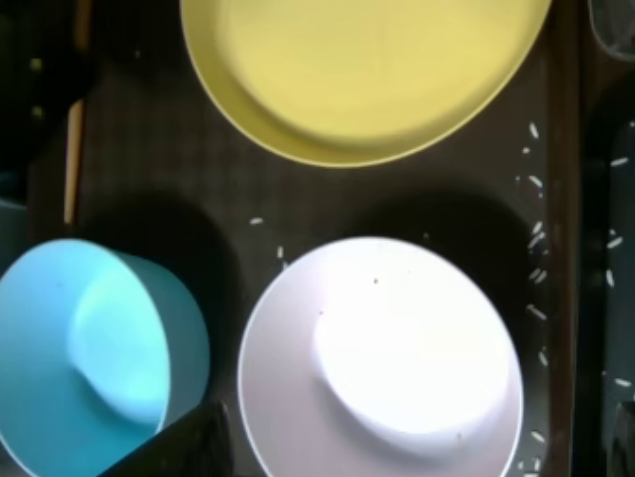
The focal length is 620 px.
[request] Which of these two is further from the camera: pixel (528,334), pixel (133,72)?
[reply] My answer is pixel (133,72).
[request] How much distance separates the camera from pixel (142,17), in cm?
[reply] Estimated at 35.3 cm.
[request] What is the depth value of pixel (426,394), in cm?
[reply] Approximately 27.2 cm.
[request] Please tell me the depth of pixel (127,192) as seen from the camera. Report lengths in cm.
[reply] I'd say 35.6 cm.
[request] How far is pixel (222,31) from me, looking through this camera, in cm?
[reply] I'd say 32.0 cm.
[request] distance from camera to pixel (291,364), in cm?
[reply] The depth is 28.6 cm.
